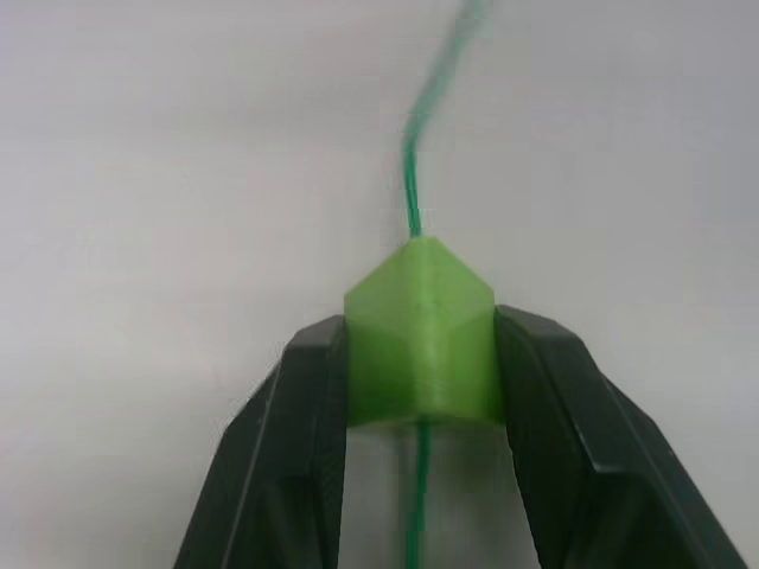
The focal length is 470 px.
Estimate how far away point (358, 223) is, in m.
0.113
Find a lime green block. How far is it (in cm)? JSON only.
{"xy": [420, 313], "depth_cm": 8.1}
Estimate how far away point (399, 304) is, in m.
0.085
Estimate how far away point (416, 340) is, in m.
0.078
